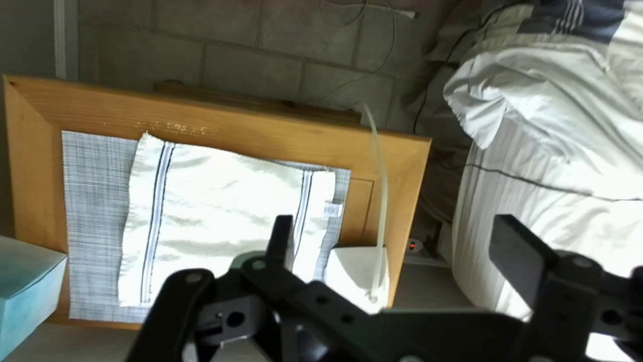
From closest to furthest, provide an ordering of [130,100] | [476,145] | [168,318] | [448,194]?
[168,318] → [130,100] → [476,145] → [448,194]

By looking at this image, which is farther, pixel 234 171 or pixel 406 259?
pixel 406 259

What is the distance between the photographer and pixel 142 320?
0.648 metres

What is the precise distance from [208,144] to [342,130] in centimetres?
21.2

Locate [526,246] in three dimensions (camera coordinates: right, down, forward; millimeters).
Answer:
(73, 23, 133)

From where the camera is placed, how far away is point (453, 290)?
1.089 metres

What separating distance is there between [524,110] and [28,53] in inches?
44.72

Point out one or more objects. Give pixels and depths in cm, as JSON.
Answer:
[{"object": "grey mat", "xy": [95, 201], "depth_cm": 58.9}, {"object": "white cloth", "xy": [226, 201], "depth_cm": 60.2}, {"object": "wooden table", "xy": [250, 133], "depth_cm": 57.7}]

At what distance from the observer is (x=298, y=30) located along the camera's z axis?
1.135m

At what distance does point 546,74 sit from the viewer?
0.620 m

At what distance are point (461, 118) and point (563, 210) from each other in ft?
0.886

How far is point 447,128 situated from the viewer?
1.068 m

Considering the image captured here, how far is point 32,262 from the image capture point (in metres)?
0.562

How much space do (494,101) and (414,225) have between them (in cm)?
58.0

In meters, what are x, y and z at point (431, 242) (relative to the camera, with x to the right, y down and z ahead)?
(0.350, 0.192, 1.206)

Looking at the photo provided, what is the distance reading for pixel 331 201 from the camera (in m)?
0.623

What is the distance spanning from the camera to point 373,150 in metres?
0.605

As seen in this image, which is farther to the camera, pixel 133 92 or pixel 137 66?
pixel 137 66
